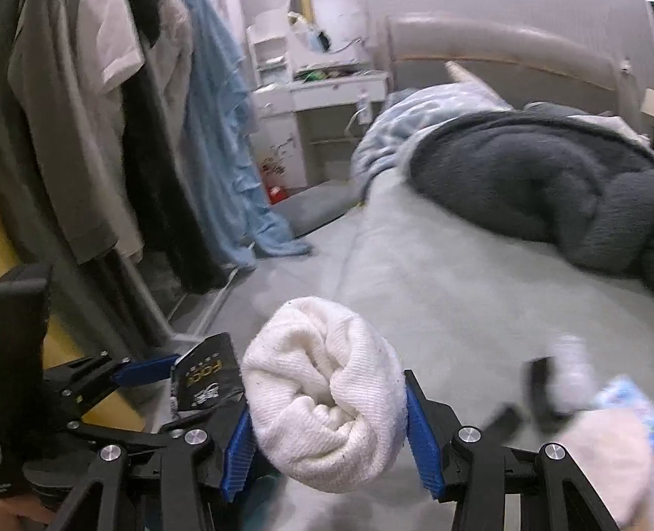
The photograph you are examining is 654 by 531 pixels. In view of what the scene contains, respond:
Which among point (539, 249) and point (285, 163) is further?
point (285, 163)

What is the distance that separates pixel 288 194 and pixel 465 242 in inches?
56.32

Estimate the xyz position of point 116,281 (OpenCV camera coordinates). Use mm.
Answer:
(-606, 28, 723)

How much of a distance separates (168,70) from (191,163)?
351 millimetres

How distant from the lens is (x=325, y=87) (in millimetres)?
1342

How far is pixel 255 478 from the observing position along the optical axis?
50.0 centimetres

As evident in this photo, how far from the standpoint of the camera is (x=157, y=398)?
2.387 feet

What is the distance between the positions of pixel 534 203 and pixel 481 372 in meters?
0.24

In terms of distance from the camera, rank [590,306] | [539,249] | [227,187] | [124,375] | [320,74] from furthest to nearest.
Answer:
[320,74] > [227,187] > [539,249] > [590,306] > [124,375]

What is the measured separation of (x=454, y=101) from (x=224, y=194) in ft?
2.75

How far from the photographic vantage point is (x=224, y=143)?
94.3cm

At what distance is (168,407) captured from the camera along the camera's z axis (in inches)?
27.51

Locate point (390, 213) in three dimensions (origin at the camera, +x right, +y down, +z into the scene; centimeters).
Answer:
(9.7, -8.2, 46.2)

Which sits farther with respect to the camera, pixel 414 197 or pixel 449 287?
pixel 414 197

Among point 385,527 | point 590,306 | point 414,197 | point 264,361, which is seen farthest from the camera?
point 414,197

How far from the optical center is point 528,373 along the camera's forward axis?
16.7 cm

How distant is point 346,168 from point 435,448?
1.89 metres

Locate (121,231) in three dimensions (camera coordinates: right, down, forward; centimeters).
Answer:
(-39.5, -7.6, 49.0)

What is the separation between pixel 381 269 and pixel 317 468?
0.28m

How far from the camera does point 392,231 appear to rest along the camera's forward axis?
16.13 inches

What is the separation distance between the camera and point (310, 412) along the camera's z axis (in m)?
0.08

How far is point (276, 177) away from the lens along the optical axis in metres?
1.66

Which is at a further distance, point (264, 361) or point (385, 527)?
point (385, 527)
